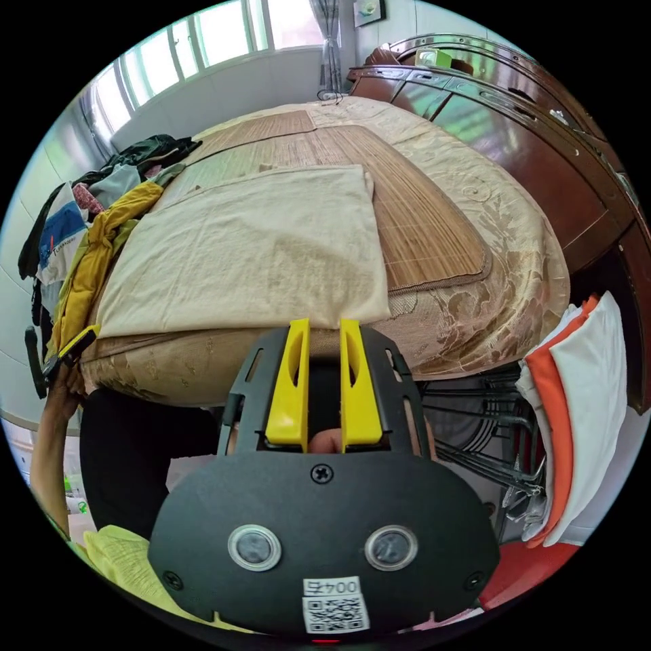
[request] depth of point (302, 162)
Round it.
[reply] ~16 inches
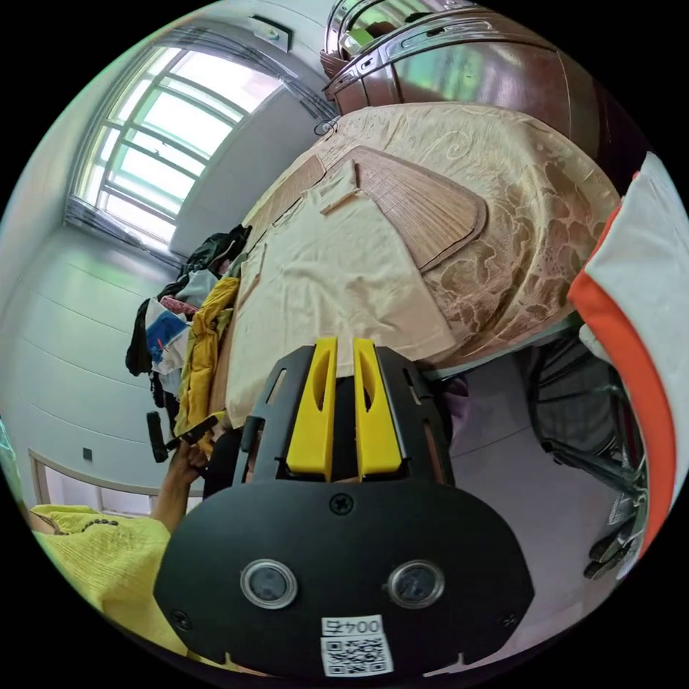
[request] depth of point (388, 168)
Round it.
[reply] ~18 inches
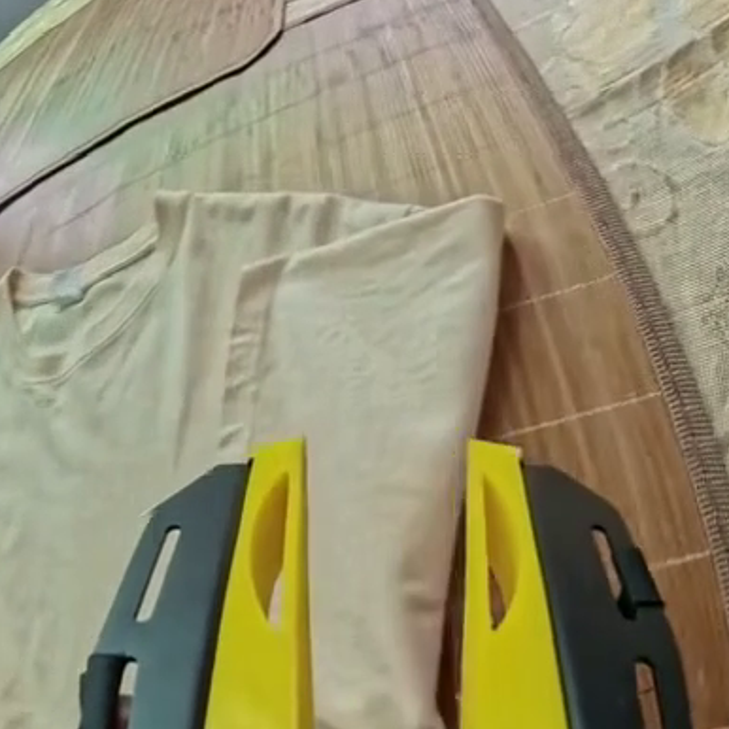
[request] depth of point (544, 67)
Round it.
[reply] ~14 inches
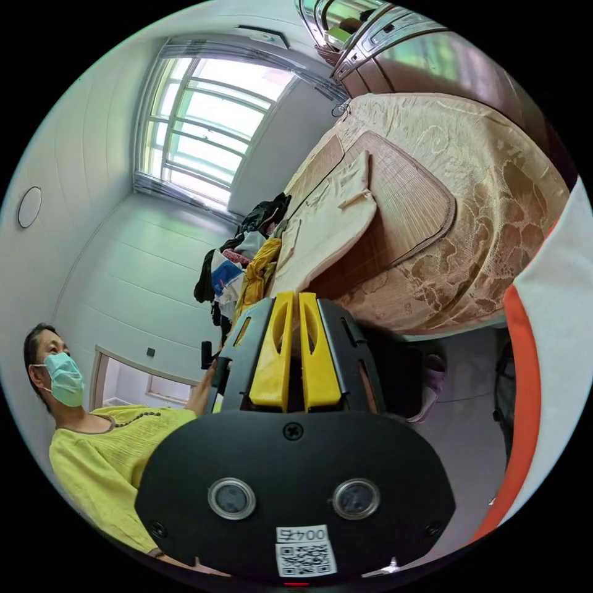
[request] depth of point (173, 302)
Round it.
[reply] ~96 inches
